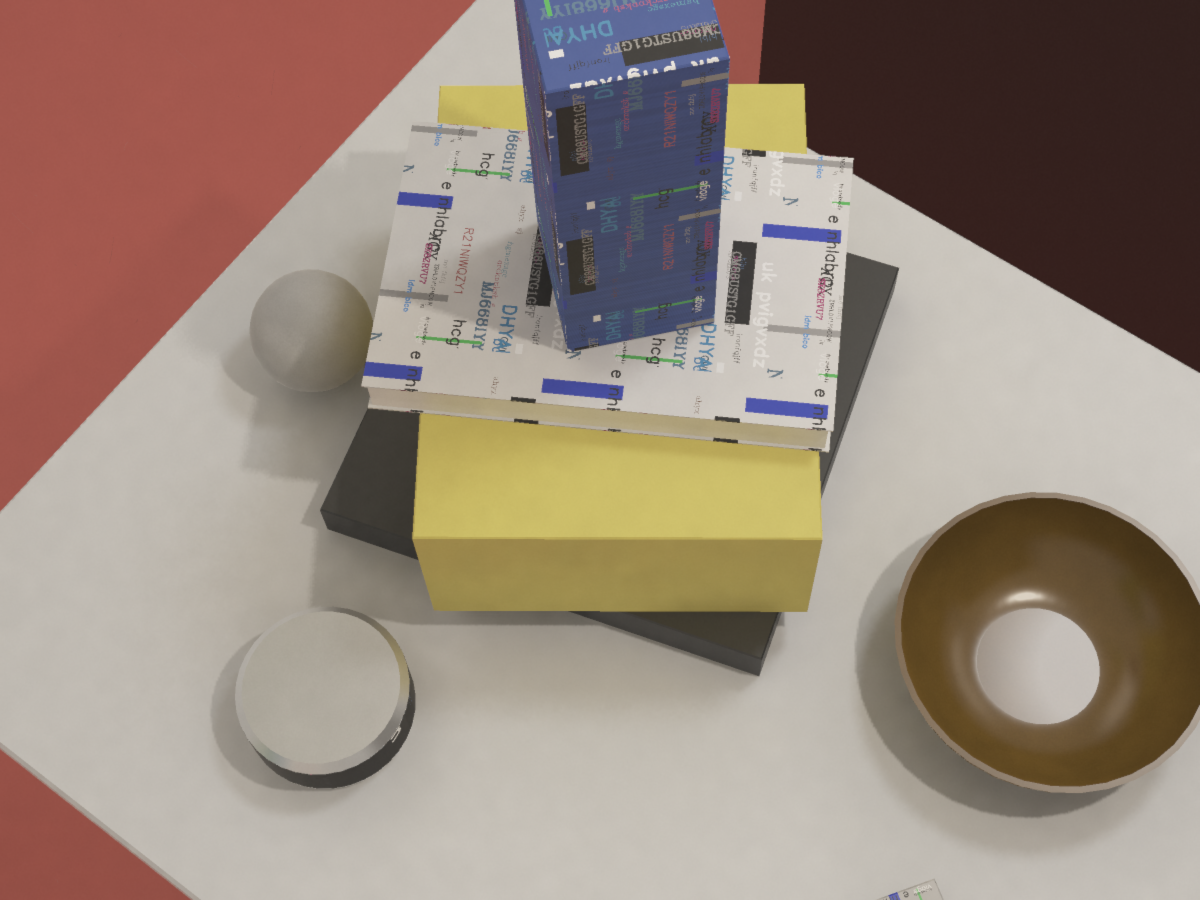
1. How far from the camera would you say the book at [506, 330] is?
34.1 inches
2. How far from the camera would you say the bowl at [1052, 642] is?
37.1 inches
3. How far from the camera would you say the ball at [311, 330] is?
38.0 inches
